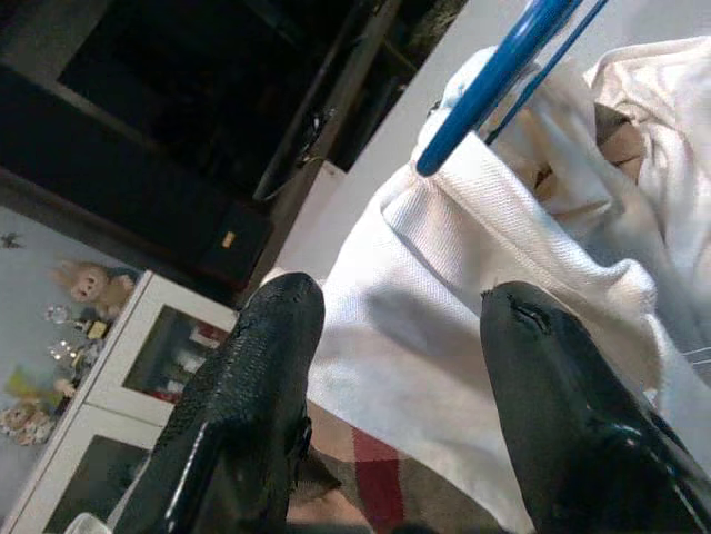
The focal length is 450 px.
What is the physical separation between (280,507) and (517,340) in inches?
1.93

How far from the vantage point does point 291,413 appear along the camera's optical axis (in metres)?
0.072

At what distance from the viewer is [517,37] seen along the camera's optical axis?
73 mm

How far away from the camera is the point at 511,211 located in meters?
0.105

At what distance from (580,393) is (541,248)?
0.048 m

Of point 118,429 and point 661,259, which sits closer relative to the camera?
point 661,259

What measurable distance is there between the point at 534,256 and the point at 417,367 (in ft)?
0.146

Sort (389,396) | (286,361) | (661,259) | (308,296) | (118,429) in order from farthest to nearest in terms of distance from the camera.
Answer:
(118,429)
(661,259)
(389,396)
(308,296)
(286,361)

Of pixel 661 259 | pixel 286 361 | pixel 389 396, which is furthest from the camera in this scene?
pixel 661 259

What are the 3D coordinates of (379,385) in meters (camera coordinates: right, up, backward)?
(0.006, -0.033, -0.129)

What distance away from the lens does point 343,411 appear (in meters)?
0.129

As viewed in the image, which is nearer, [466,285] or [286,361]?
[286,361]

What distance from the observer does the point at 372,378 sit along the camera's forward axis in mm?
128

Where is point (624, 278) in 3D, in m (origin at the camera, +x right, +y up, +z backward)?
(0.055, -0.002, -0.092)

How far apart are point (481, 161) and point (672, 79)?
28.3 centimetres

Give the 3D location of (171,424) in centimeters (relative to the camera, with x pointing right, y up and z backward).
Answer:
(-2.6, -2.1, -6.2)

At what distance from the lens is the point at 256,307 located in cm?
8.1

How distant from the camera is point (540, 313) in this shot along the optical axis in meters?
0.080

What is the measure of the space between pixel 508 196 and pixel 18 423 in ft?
4.882

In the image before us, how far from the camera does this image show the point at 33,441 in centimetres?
119.2

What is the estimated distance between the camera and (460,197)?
0.373 feet

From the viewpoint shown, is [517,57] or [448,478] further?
[448,478]

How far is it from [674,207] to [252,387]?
0.281 metres
